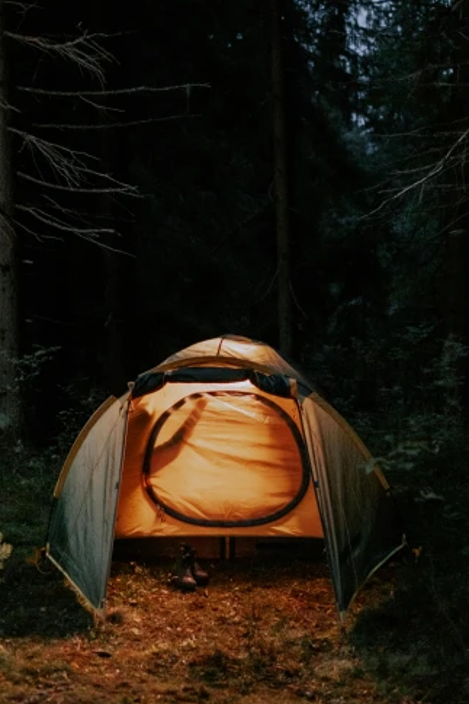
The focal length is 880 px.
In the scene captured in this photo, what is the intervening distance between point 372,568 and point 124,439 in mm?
1999

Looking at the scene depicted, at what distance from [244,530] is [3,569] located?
213 cm

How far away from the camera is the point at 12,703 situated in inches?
185

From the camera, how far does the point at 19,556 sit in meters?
6.70

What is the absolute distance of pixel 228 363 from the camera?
655 centimetres

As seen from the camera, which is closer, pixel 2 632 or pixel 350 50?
pixel 2 632

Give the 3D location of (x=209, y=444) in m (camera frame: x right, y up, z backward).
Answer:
(-0.22, -0.82, -7.91)

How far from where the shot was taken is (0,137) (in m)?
9.33

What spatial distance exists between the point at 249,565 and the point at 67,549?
1698mm

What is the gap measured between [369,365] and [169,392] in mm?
8794

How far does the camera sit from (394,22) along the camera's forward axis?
11499 millimetres

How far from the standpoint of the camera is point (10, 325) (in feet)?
31.7

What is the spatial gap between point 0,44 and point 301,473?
554 cm

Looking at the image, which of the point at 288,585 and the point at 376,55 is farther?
the point at 376,55

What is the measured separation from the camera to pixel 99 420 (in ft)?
23.1

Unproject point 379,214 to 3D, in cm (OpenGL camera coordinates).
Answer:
(194, 185, -1169)

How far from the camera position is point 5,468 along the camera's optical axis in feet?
29.2

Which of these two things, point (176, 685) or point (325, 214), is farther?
point (325, 214)

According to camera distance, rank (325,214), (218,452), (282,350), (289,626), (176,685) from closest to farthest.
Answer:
(176,685)
(289,626)
(218,452)
(282,350)
(325,214)

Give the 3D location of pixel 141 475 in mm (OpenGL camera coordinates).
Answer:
(-808, -1065, -7688)

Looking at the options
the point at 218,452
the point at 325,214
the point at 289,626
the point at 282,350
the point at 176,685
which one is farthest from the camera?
the point at 325,214

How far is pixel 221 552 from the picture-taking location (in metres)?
7.66

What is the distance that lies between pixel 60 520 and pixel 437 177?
6.53 m
